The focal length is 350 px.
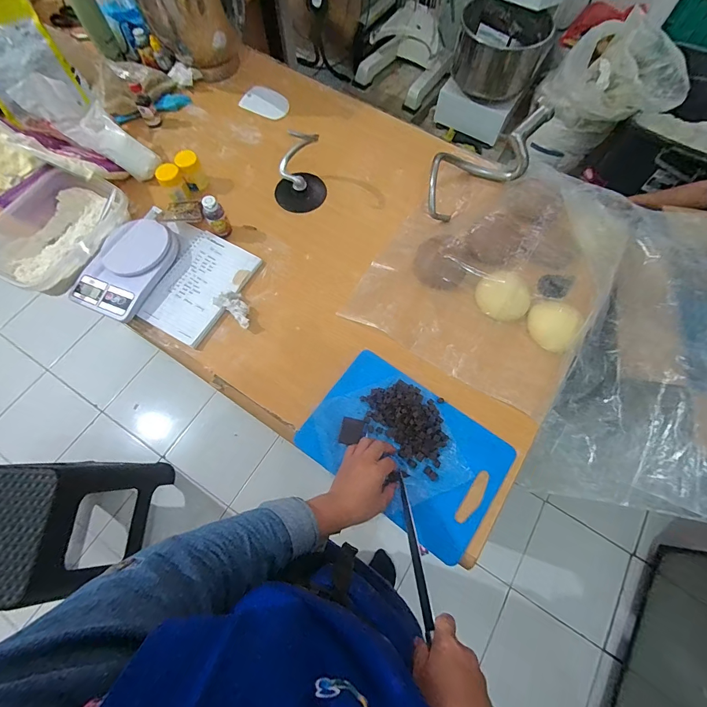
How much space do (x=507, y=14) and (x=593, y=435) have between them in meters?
1.664

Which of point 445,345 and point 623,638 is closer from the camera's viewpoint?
point 445,345

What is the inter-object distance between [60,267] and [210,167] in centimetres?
36.3

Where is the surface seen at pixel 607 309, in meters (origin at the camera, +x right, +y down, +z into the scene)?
(0.492, -0.085, 0.684)

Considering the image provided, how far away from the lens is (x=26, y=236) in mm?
695

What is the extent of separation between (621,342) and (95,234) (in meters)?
1.008

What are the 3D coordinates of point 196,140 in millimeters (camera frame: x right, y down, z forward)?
(-361, -490, 815)

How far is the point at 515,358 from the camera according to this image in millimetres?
589

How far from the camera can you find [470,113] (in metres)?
1.624

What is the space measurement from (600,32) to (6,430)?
2.510 meters

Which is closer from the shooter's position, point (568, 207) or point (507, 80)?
point (568, 207)

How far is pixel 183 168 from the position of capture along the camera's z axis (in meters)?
0.692

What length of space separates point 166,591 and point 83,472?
76.4cm

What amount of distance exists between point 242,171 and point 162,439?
112.4cm

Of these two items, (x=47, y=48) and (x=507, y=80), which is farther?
(x=507, y=80)

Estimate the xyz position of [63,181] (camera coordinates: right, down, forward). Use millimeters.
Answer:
(-577, -342, 703)

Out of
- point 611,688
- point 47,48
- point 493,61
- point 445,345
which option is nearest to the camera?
point 445,345

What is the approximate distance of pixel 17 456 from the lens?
1.240 meters

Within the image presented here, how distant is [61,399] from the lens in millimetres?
1342

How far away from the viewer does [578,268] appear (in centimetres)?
63.5

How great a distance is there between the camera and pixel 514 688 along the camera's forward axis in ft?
3.769

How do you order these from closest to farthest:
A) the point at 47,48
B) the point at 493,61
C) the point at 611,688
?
1. the point at 47,48
2. the point at 611,688
3. the point at 493,61

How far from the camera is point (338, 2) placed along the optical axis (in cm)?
172.7
